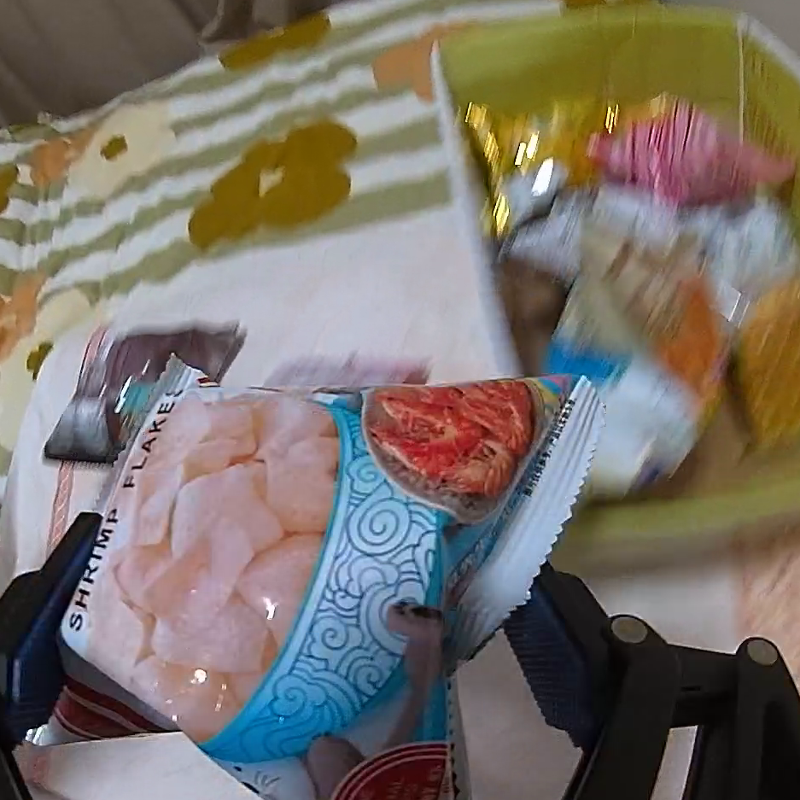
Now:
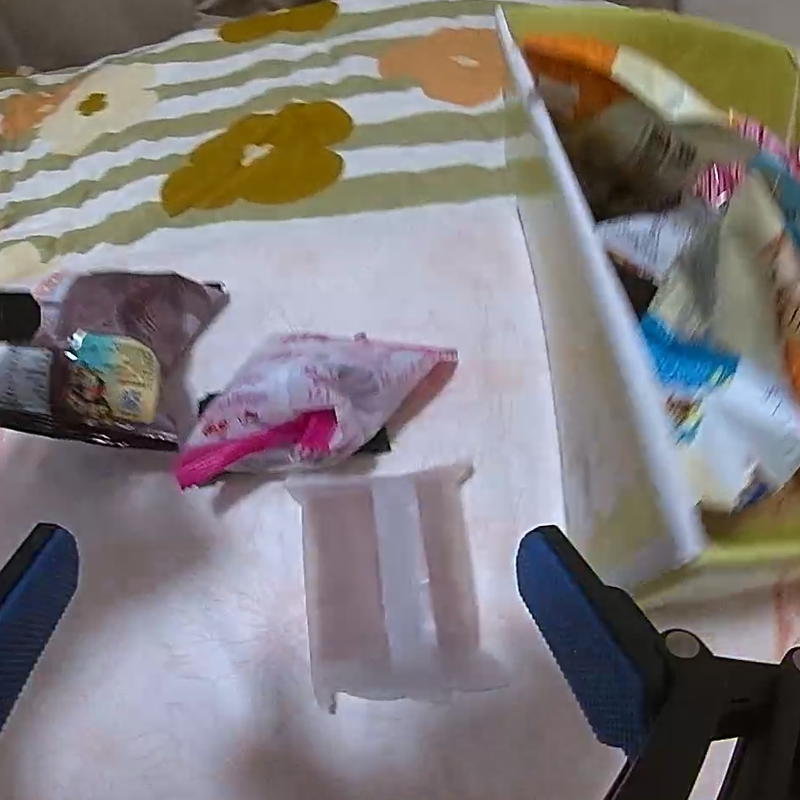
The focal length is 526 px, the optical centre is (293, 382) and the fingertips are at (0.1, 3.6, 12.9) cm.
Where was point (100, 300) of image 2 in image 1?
[137, 355]
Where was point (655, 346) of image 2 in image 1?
[562, 351]
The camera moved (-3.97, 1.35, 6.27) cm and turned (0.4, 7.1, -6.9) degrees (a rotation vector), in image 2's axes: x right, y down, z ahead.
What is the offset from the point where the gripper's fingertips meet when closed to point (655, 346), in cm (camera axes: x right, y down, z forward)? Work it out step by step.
In image 1: (562, 351)
Lens distortion: too large to triangulate
Estimated depth ≈ 15.3 cm
Right of the camera ≈ 12.8 cm
Down from the camera ≈ -1.3 cm
From the fingertips = (right, down, depth) - fingertips = (12.8, -1.3, 15.3) - (0.1, 3.6, 12.9) = (12.7, -4.9, 2.4) cm
Between the fingers? no
